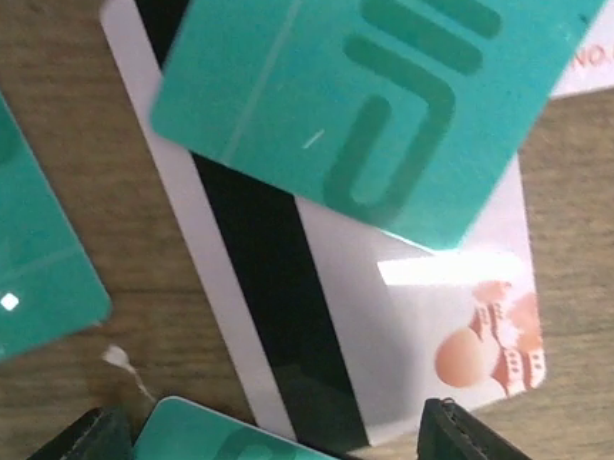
Input: How far away from the viewer does the spot at 402,7 sit?
Output: 7.9 centimeters.
Input: Along the viewing direction, how far away is the spot at 131,365?
Output: 9.0 centimeters.
Input: Compared with the spot at 533,370, is the spot at 80,304 closer to the camera?
Output: Yes.
Input: How far is the spot at 259,376 to the spot at 385,398?
Output: 2.4 centimeters.
Input: How far is the spot at 465,301 from where the picture was taken?
Output: 9.9 centimeters.
Input: how far away is the spot at 385,398 from the camera in this shot
Output: 10.2 centimeters.
